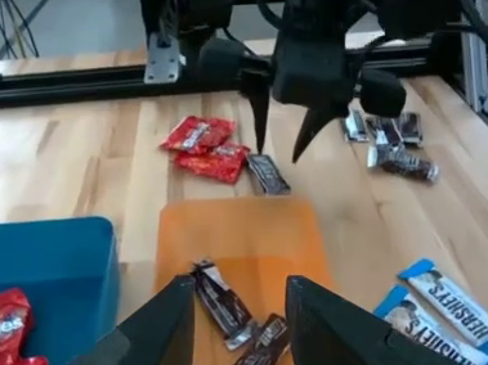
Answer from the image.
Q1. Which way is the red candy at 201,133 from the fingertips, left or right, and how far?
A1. left 1.4 centimeters

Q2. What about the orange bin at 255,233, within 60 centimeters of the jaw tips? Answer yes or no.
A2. yes

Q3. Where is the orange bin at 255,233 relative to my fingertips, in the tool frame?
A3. right 3.6 centimeters, down 8.5 centimeters and forward 25.6 centimeters

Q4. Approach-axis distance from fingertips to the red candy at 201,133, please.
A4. about 44.3 centimeters

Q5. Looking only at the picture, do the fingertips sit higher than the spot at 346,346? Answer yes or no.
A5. yes

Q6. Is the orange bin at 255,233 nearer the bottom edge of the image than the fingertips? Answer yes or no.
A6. no

